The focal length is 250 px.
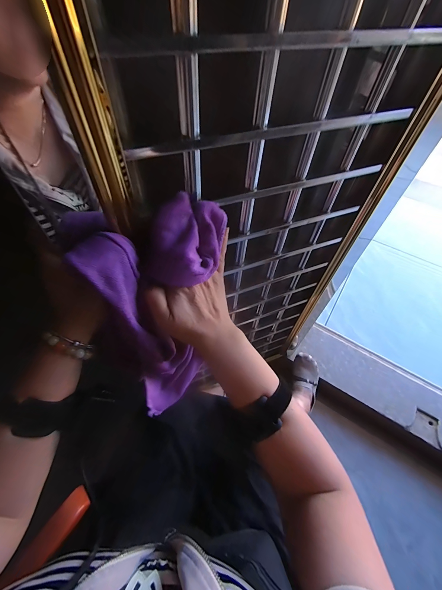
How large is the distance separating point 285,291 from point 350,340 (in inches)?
25.75

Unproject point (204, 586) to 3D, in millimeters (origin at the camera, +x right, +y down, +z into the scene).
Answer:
(-11, 203, 175)

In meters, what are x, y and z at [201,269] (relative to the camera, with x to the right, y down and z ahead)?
(-0.021, -0.026, 0.260)

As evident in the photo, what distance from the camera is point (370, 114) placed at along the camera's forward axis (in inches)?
10.71

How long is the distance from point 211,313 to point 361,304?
133.4 cm

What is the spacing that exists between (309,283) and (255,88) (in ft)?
1.280

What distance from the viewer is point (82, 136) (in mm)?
180

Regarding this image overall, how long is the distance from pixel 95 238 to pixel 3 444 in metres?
0.220

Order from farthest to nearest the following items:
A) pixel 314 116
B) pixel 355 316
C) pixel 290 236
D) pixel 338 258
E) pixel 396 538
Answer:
pixel 355 316, pixel 396 538, pixel 338 258, pixel 290 236, pixel 314 116

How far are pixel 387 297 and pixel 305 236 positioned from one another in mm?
1186

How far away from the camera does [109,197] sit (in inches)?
8.72

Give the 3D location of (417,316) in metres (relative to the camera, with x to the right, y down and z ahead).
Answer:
(0.990, 0.108, 1.261)

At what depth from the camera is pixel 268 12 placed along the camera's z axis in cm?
17.9

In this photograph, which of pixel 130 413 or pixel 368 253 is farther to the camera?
pixel 368 253

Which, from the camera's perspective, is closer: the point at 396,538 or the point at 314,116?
the point at 314,116

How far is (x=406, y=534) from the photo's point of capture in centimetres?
78.2

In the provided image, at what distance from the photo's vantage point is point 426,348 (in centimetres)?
121.2

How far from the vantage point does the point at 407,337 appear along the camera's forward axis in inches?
49.71

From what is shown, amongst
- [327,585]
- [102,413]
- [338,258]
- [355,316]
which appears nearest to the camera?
[327,585]

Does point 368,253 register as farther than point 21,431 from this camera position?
Yes

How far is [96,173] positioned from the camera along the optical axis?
202 millimetres

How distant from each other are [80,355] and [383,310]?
146.6 cm

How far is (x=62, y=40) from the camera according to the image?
143mm
